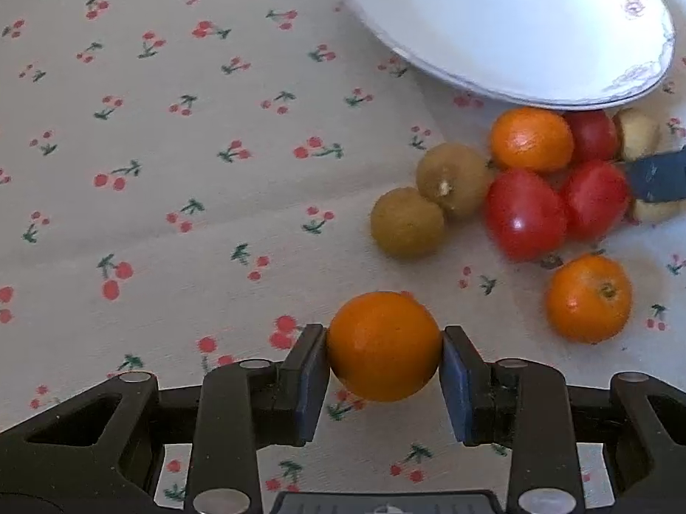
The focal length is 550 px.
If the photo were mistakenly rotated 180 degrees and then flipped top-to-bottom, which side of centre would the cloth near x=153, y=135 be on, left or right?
right
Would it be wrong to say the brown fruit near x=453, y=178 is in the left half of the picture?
yes
